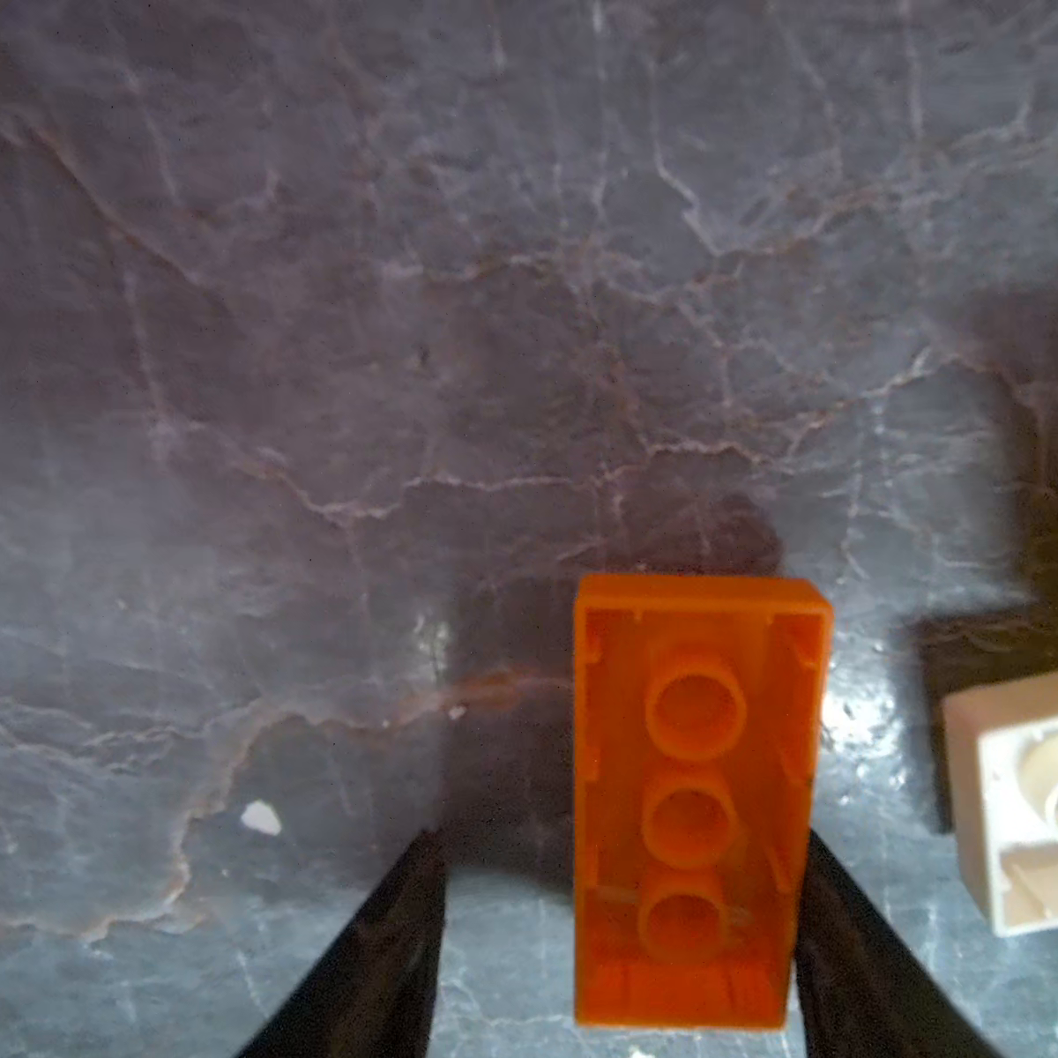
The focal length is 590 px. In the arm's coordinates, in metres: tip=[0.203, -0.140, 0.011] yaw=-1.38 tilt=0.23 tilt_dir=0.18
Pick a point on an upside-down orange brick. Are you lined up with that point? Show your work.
Upside-down orange brick: pixel (694, 797)
Where the gripper would land: (614, 860)
Gap right in the picture ~ 0.010 m
Gap up in the picture ~ 0.017 m
Picture right, in the arm's axes = (cos(yaw), sin(yaw)) = (cos(-1.38), sin(-1.38)) = (0.190, -0.982)
Picture up, in the arm's axes = (-sin(yaw), cos(yaw)) = (0.982, 0.190)
Move = gap right * picture right + gap up * picture up = 0.010 * (0.190, -0.982) + 0.017 * (0.982, 0.190) = (0.019, -0.007) m
Goal = tip + move = (0.203, -0.140) + (0.019, -0.007) = (0.222, -0.147) m
Length of the move = sqrt(0.019**2 + (-0.007)**2) = 0.02025 m
Lined up (within 0.02 m)? 0.02025 >= 0.02, so no
